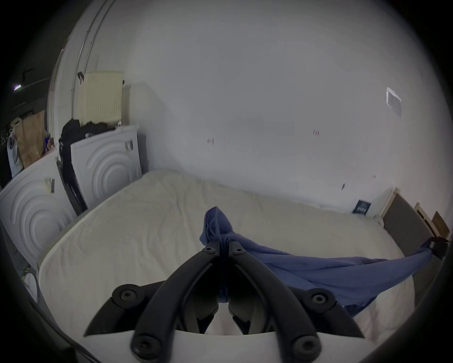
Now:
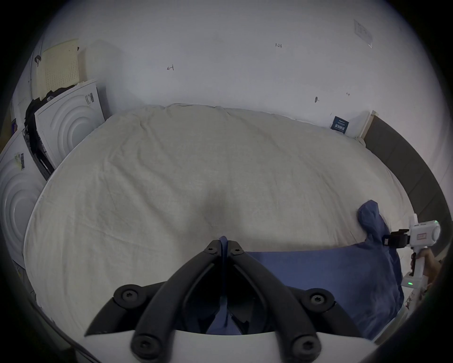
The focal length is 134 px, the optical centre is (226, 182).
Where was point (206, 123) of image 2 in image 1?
[238, 221]
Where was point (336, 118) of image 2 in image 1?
[359, 201]
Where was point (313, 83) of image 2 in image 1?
[343, 171]
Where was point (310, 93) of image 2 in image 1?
[338, 181]
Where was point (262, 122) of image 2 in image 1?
[288, 221]
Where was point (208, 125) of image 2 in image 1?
[239, 226]
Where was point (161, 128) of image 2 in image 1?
[197, 218]
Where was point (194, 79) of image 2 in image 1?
[232, 159]
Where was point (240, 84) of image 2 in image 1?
[274, 172]
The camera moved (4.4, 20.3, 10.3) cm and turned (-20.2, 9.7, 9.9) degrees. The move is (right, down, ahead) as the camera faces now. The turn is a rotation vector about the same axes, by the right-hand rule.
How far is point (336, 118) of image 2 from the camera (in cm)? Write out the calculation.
Match in image 1: (359, 201)
Lens distortion: too large to triangulate
Depth by eye ≈ 72.9 cm
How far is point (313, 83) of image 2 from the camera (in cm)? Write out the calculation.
Match in image 1: (343, 171)
Lens distortion: too large to triangulate
Depth by eye ≈ 59.8 cm
